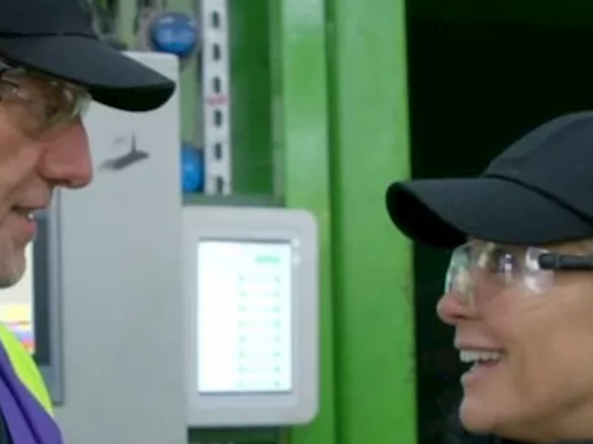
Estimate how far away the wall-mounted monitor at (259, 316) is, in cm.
137.8
